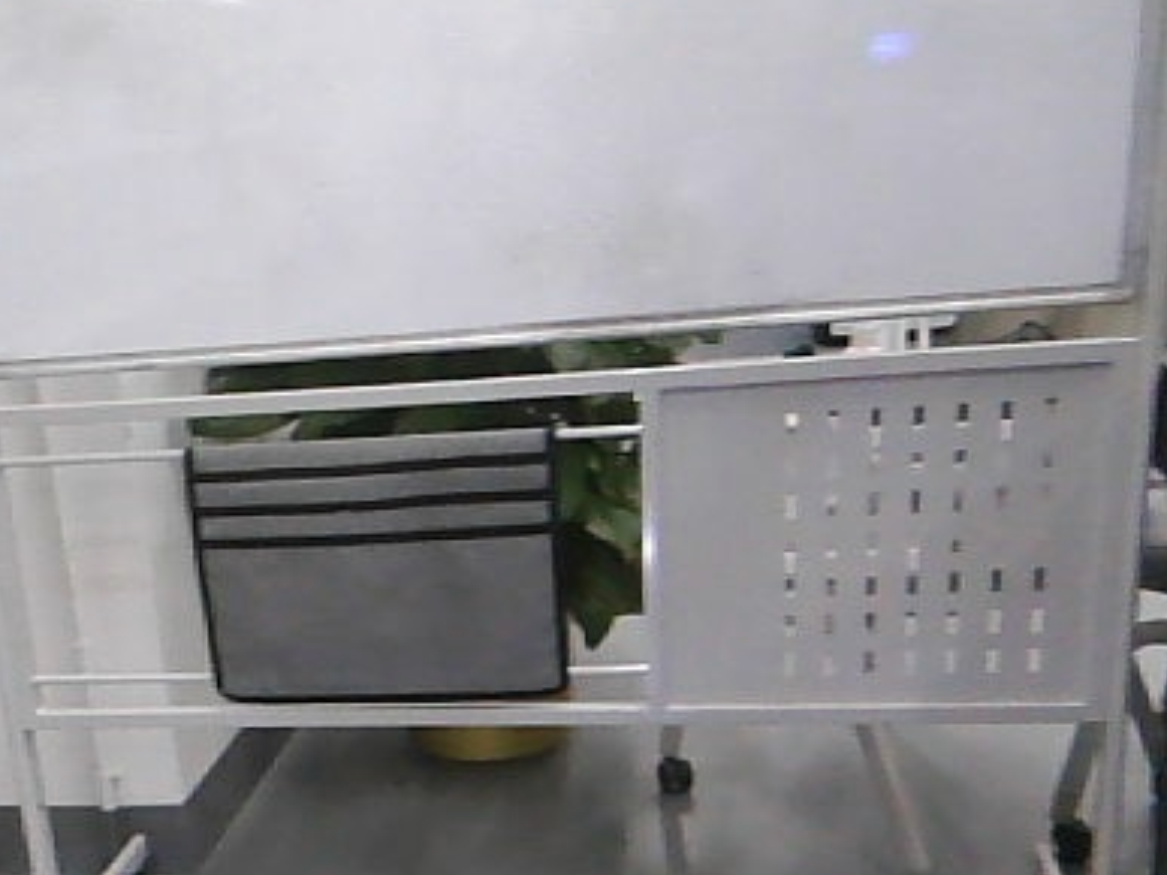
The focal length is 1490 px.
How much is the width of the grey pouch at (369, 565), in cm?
about 39.1 cm
